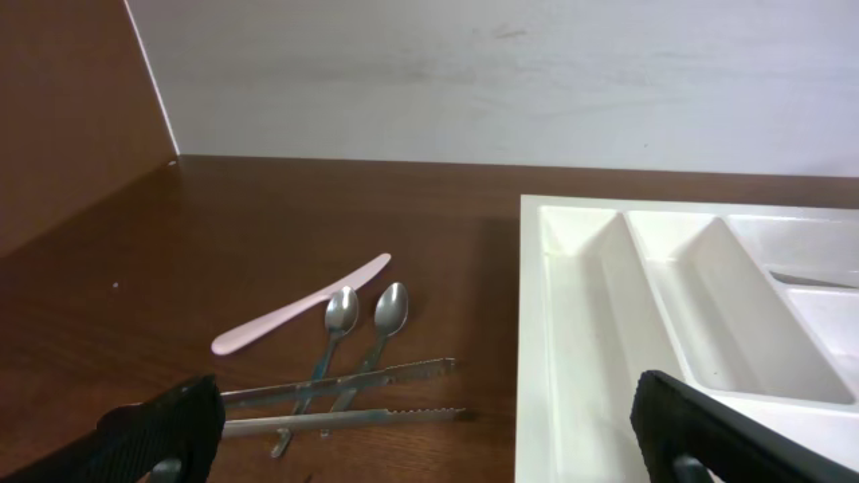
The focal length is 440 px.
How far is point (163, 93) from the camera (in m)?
0.649
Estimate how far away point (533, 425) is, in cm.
22.0
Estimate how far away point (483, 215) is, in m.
0.496
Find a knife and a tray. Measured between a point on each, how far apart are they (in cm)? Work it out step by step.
Knife: at (236, 337), depth ~ 34.6 cm
Tray: at (654, 294), depth ~ 30.1 cm
Difference across the image ~ 31.2 cm
Depth difference = 34.6 - 30.1 = 4.5 cm
Total distance = sqrt(difference across the image**2 + depth difference**2) = sqrt(31.2**2 + 4.5**2) = 31.5 cm
